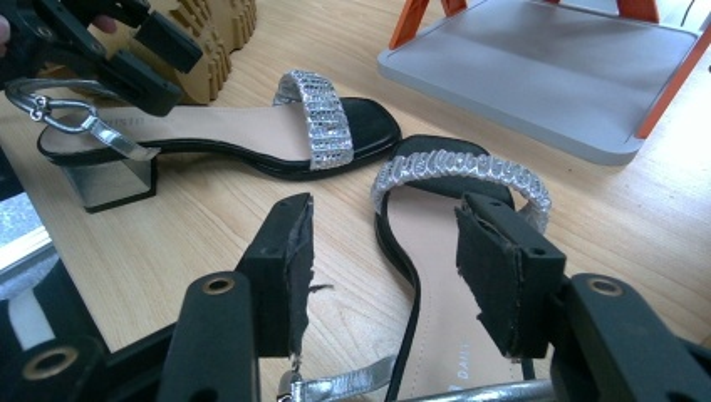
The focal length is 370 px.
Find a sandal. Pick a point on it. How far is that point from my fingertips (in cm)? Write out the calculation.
Where the fingertips would meet: pixel (383, 221), depth ≈ 11.2 cm
Sandal: pixel (299, 148), depth ≈ 27.2 cm
Ahead = object depth - fingertip depth = 27.2 - 11.2 = 16.0 cm
Right of the fingertips ≈ -5.0 cm
Down from the fingertips ≈ -4.5 cm
Distance = √(ahead² + right² + down²) = √(16.0² + (-5.0)² + (-4.5)²) = 17.4 cm
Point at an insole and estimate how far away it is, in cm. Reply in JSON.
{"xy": [453, 342], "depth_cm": 15.1}
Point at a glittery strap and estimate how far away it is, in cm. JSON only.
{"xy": [304, 87], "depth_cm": 26.6}
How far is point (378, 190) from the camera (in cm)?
22.3
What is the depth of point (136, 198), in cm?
26.2
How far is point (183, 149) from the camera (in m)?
0.25
